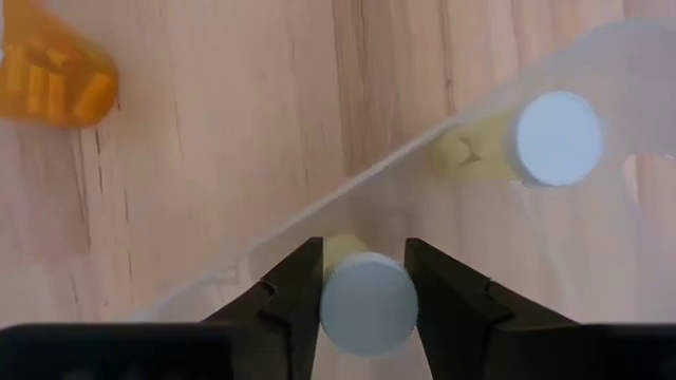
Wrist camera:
How much reach is still needed along the approach axis to get level with the orange bottle at [53, 69]?
A: 4.1 inches
B: 7.4 inches
C: 2.3 inches
D: 1.3 inches
Answer: D
Side of the orange bottle at [53, 69] with respect to the end effector: left or right?
A: left
B: right
Answer: A
need the TCP aimed at the orange bottle at [53, 69], camera frame up or down?
A: down
B: up
Answer: B
